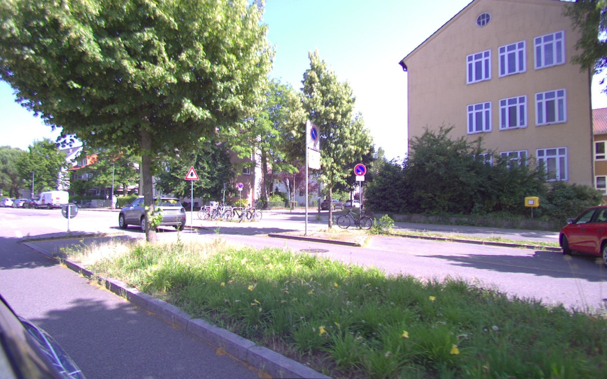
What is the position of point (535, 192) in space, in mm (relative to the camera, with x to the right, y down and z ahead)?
(11754, 186, 15641)

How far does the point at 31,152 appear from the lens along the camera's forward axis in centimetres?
5771

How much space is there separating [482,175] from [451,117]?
7721 millimetres

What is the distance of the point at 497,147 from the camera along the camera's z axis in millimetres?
21605

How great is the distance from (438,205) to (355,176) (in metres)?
6.56

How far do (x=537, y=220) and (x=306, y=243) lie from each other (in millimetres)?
11929

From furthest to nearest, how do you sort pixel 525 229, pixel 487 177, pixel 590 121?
pixel 590 121
pixel 487 177
pixel 525 229

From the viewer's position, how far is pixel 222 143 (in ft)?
25.4

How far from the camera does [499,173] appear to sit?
17030mm

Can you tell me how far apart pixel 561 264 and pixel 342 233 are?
734cm

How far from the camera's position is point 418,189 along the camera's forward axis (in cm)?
1877

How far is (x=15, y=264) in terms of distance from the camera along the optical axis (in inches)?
289

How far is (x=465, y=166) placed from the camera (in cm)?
1665

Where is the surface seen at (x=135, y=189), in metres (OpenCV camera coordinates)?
(-26.13, 0.17, 50.35)

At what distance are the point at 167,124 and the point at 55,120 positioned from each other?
2.48 metres

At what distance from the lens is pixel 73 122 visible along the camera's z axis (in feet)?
21.5

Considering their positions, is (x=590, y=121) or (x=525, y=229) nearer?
(x=525, y=229)

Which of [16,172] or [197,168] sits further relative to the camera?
[16,172]

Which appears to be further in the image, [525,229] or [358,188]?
[358,188]

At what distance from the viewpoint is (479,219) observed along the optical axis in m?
16.7

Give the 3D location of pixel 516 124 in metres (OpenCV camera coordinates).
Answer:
(14.45, -4.13, 20.99)

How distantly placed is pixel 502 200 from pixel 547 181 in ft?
8.78

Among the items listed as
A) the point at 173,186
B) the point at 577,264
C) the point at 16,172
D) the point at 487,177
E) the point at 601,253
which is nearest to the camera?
the point at 601,253
